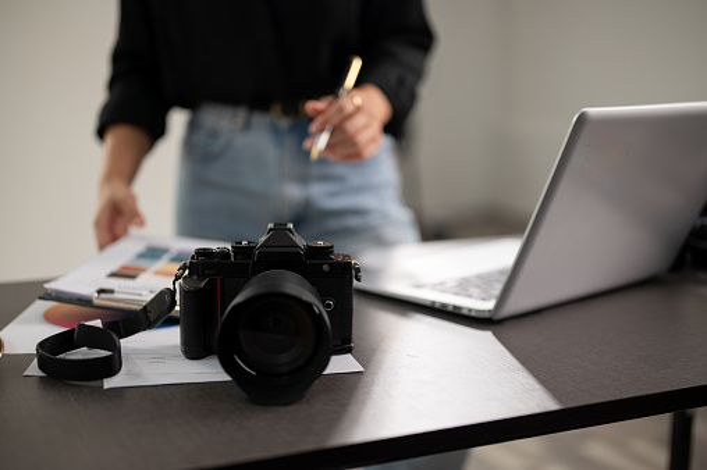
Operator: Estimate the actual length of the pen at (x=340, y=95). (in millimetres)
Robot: I'd guess 113 mm.
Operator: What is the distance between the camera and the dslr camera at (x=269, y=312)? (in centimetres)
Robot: 89 cm or so.
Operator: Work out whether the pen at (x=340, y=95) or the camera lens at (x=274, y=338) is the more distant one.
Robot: Looks like the pen.
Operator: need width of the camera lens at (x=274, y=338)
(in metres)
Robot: Approximately 0.08 m.
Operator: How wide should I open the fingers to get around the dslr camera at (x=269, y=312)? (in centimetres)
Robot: Best guess: 13 cm.
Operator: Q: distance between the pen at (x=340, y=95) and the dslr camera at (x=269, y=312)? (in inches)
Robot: Estimated: 17 in.
